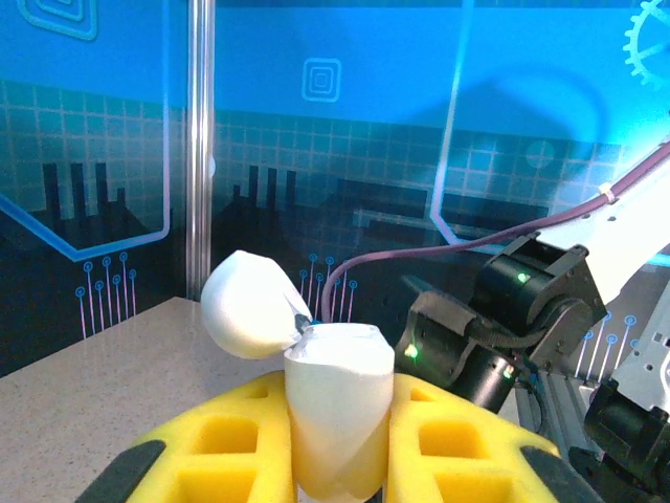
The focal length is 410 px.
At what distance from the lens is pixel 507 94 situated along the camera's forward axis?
2.190 feet

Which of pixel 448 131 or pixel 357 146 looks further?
pixel 357 146

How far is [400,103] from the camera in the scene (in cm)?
72.2

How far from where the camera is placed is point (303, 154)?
0.800 metres

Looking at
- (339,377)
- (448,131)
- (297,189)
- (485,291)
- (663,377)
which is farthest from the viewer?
(297,189)

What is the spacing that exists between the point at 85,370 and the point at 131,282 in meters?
0.204

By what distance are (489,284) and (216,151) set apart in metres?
0.695

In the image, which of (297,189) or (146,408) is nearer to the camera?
(146,408)

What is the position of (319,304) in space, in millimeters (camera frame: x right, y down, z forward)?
(-32, 113, 862)

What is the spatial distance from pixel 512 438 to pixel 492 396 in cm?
25.9

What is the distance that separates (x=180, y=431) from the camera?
64 mm

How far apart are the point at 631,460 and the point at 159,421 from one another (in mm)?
523

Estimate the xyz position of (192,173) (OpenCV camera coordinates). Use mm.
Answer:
(-300, -163, 856)

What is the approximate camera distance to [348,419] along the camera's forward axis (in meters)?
0.068

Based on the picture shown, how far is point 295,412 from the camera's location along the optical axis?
2.83 inches

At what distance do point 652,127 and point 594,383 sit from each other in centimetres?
42.9

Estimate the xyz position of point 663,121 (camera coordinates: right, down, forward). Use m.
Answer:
(0.495, -0.196, 0.608)

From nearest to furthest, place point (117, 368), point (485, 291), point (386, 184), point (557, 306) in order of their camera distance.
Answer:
point (557, 306) < point (485, 291) < point (117, 368) < point (386, 184)

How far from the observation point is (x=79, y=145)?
62.5 cm

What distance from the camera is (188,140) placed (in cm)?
84.0

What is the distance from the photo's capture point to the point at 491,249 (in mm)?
724

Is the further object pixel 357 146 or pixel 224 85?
pixel 224 85

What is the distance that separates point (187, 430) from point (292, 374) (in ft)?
0.063
